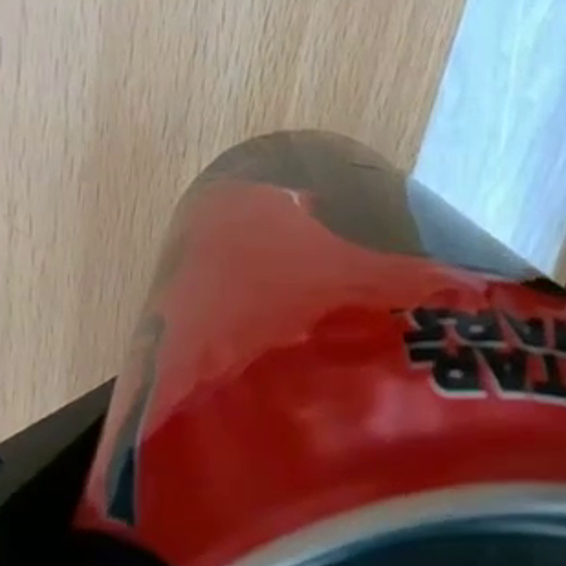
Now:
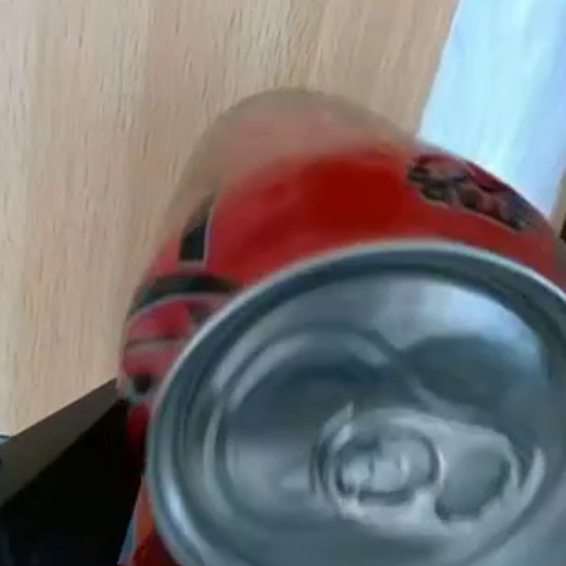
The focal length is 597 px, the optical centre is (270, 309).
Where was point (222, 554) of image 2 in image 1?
out of view
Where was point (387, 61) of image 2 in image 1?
[377, 93]
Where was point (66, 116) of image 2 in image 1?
[5, 158]
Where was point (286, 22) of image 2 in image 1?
[259, 49]
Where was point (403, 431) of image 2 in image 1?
out of view
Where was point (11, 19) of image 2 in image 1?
out of view
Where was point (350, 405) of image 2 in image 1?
out of view
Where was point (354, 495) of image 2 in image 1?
out of view
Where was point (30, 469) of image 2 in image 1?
on the gripper
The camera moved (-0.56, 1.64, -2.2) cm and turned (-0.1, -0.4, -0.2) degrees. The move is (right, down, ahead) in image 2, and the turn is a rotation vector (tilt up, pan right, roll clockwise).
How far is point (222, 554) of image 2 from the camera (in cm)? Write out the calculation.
Same point in image 1: out of view, so can't triangulate
Depth ≈ 7.0 cm
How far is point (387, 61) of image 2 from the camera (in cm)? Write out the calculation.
Same point in image 1: (377, 93)
Lens distortion: small
Without the rotation = (377, 93) rotated by (0.1, 0.4, 0.2) degrees = (382, 92)
Disparity in y = 92 - 61 = 31 px
Pixels from centre = 92 - 309 = -217 px
Depth = (focal length × move down - pixels from centre × move ahead) / disparity = (597 × 1.64 - (-217) × (-2.2)) / 31 = (979.08 - 477.4) / 31 = 501.68 / 31 = 16.2 cm
